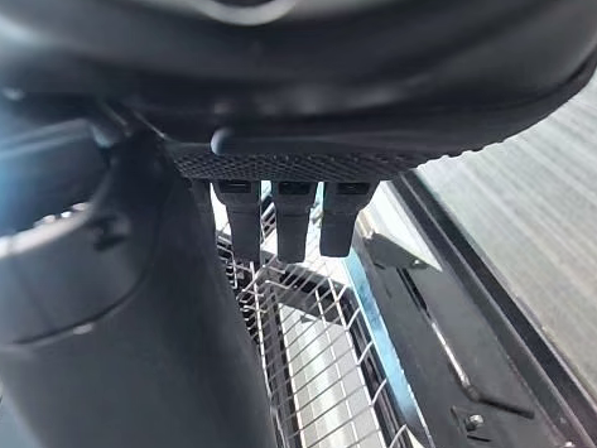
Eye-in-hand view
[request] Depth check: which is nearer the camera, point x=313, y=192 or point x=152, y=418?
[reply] point x=152, y=418
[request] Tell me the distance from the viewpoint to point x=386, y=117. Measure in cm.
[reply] 6.2
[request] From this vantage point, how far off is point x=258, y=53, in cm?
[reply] 5.0
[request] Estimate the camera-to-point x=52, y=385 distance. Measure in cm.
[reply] 5.3
